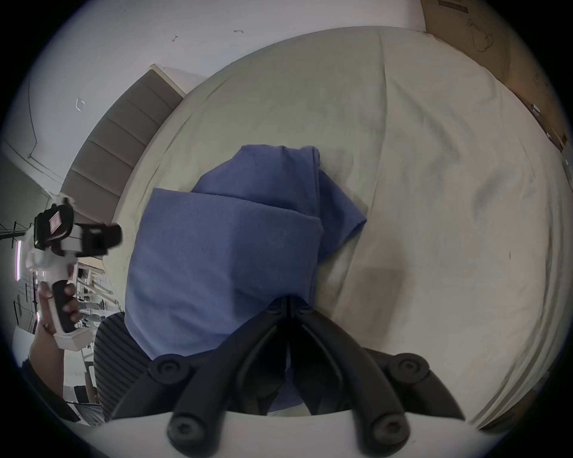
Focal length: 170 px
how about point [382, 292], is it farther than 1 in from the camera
yes

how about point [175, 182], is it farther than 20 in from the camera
no

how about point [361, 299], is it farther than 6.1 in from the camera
no

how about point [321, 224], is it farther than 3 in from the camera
yes

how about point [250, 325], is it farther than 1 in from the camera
yes

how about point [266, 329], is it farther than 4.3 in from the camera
no

